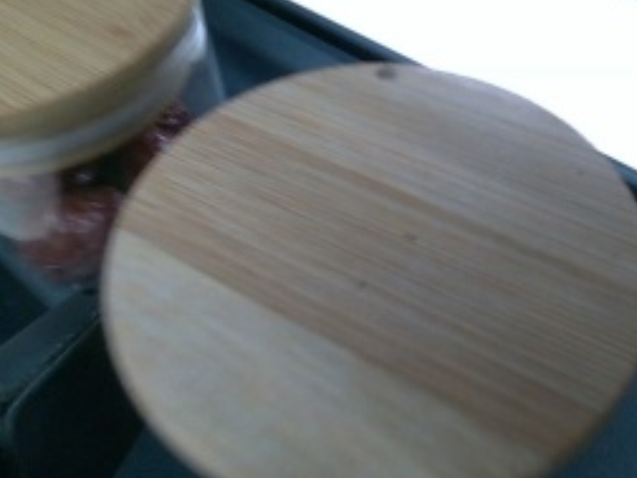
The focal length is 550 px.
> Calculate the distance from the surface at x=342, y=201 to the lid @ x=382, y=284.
~14 millimeters.
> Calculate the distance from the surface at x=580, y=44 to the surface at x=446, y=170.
~221 millimeters.
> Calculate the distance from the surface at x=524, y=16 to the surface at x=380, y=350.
~259 millimeters.
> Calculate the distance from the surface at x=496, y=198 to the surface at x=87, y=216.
~85 millimeters.
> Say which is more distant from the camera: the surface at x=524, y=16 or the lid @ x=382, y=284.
The surface at x=524, y=16.
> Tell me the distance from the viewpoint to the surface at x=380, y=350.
~61 millimeters.
